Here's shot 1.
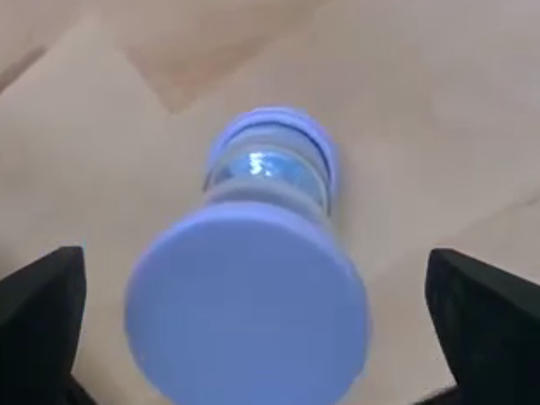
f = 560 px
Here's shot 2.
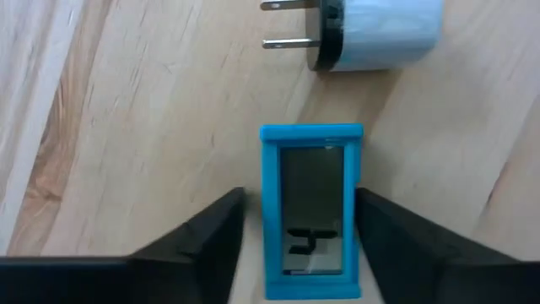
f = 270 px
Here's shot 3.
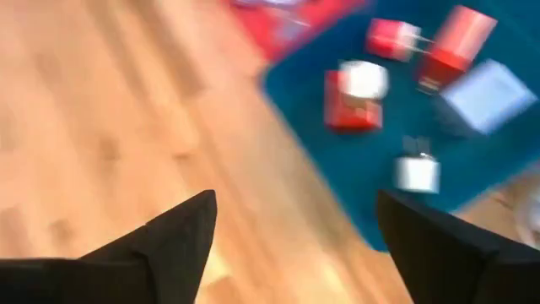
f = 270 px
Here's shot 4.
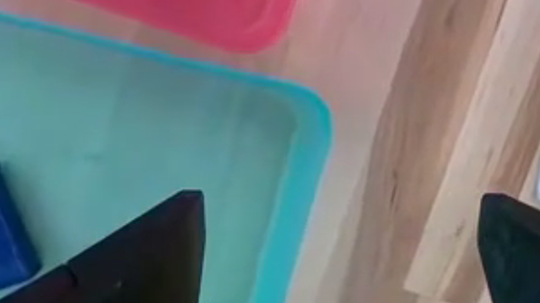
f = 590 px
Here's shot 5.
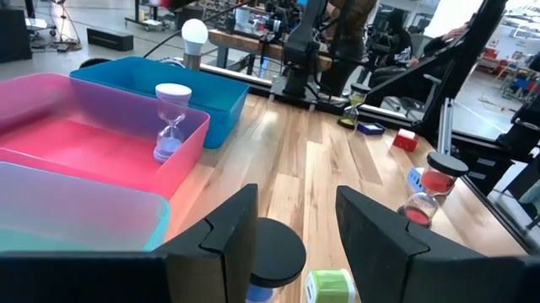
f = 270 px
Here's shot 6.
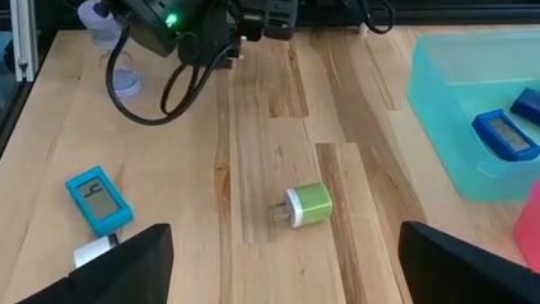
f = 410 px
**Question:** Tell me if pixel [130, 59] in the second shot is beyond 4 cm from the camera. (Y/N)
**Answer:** Y.

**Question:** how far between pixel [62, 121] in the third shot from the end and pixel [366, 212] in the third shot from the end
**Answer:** 16.8 cm.

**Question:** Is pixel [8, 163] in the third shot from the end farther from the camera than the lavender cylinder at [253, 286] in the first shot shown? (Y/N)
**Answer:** Y.

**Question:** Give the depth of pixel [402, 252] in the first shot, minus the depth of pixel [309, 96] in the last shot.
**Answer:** -28.2 cm.

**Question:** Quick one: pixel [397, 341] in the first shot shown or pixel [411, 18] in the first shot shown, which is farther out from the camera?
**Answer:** Pixel [397, 341] in the first shot shown.

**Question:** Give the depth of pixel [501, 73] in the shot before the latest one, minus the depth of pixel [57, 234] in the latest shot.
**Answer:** 318.7 cm.

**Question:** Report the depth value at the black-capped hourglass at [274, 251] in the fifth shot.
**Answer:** 15.6 cm.

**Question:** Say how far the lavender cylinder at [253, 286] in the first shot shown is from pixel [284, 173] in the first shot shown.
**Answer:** 6.4 cm.

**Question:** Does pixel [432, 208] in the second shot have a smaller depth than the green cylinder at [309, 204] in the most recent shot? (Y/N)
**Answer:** Y.

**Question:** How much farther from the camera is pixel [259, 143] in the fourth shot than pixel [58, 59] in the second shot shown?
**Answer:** 21.7 cm.

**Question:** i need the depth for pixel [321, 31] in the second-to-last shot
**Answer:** 66.0 cm.

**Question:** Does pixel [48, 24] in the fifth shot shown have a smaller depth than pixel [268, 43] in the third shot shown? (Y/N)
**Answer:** N.

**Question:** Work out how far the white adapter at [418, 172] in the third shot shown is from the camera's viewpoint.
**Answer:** 25.2 cm.

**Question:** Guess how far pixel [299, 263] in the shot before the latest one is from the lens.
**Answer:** 15.2 cm.

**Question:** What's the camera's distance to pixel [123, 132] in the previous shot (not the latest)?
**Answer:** 42.6 cm.

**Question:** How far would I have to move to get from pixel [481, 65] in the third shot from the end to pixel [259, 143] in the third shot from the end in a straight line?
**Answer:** 12.7 cm.

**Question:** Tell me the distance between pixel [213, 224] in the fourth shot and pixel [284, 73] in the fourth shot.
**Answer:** 9.0 cm.

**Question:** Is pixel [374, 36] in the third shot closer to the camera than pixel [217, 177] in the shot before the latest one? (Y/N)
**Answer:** Y.

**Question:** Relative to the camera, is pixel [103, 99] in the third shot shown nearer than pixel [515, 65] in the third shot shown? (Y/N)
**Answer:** N.

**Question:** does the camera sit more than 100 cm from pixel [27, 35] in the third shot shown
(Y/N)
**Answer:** N.

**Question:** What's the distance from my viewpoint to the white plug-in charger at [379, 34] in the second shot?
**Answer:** 7.5 cm.

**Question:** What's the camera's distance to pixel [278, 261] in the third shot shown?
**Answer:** 28.2 cm.

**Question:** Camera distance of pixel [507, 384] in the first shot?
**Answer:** 8.5 cm.

